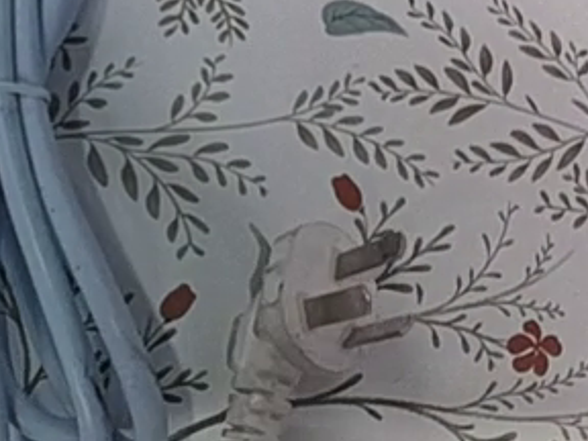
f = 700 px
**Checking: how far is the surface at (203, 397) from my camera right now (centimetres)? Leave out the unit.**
16.3

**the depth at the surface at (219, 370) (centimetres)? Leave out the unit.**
16.5

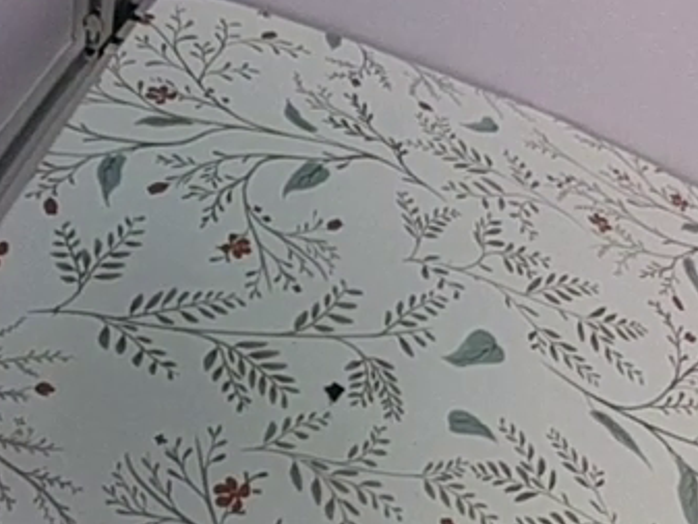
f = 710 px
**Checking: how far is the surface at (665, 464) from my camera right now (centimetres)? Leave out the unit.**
31.2

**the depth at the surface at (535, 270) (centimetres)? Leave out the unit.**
36.2

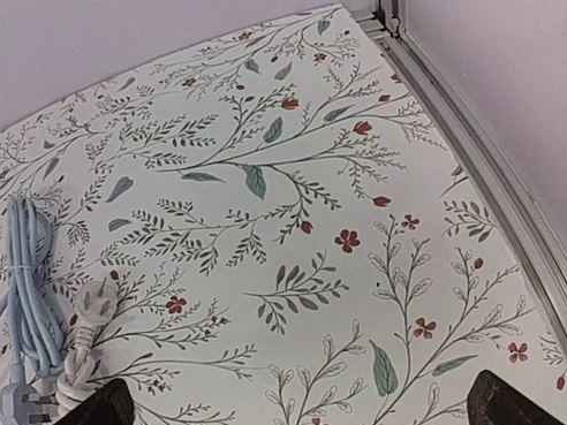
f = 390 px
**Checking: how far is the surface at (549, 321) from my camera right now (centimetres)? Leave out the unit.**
20.5

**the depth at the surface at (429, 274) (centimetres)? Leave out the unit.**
24.0

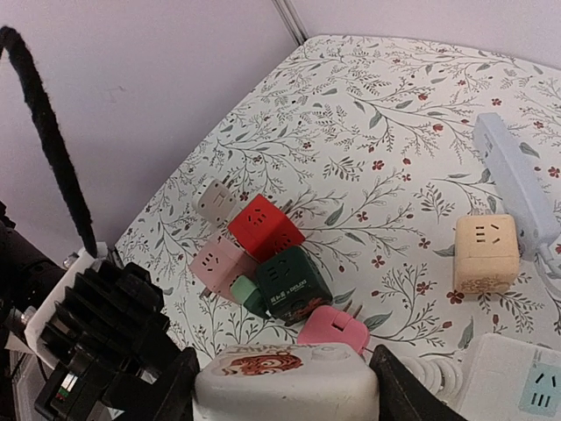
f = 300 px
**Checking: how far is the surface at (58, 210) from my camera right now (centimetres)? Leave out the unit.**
51.2

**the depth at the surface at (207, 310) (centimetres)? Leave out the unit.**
37.8

